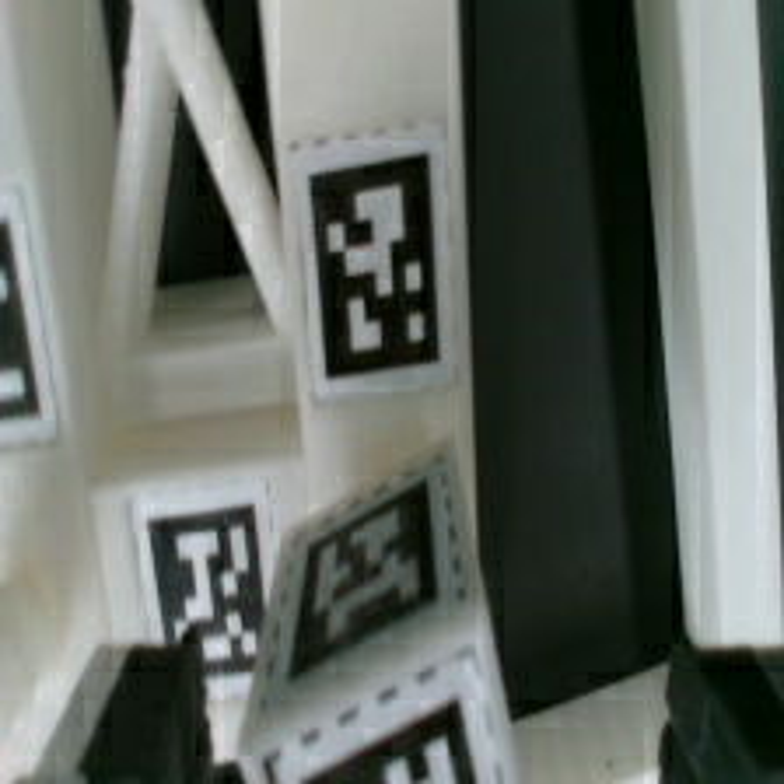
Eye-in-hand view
Quick check: width of the square tag seen at (372, 232)? Answer in a sentence.
Answer:
It's about 24 mm across.
